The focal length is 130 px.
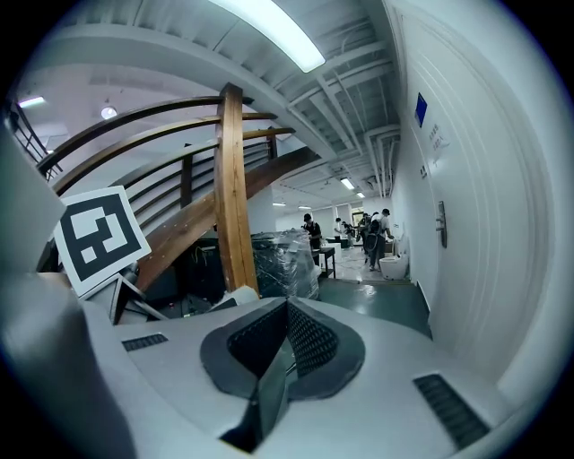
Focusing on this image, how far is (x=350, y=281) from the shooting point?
228.8cm

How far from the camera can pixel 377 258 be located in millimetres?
3168

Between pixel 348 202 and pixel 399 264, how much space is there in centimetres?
296.3

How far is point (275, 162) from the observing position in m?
1.288

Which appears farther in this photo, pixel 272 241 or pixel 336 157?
pixel 336 157

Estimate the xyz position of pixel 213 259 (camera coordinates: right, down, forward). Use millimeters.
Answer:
(-691, 273, 1155)

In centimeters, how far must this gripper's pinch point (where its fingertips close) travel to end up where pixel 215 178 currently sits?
88.3

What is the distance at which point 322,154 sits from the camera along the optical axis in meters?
2.167

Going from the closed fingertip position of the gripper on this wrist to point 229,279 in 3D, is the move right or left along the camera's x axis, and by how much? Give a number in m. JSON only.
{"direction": "left", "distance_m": 0.344}

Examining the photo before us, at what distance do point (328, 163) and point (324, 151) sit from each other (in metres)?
0.512

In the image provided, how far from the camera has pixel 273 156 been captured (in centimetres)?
314.9

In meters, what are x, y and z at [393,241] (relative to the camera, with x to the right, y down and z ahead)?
(2.876, 0.313, 3.183)

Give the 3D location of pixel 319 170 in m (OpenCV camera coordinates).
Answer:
(0.736, -1.399, 3.000)

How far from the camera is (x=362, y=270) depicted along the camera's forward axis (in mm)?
3206

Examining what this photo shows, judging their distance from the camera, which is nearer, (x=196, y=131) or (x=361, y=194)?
(x=196, y=131)

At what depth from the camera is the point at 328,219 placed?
4989mm

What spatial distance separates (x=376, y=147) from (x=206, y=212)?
8.547ft

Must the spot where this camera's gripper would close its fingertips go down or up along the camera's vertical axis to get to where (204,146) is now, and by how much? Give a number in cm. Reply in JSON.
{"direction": "up", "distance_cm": 55.6}

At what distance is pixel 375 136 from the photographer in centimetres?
153.1

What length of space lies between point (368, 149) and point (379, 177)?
1.857 meters

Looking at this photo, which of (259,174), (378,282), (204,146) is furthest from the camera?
(378,282)

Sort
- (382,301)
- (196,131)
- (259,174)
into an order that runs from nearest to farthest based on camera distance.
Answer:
(259,174) < (382,301) < (196,131)

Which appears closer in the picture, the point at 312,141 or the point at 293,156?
the point at 293,156

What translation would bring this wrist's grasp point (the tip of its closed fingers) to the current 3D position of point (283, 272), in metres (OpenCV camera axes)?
(-0.035, 0.339, 1.130)

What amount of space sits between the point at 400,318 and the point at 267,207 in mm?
2849

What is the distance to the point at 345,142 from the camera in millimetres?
1763

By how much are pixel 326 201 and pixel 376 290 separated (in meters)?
3.605
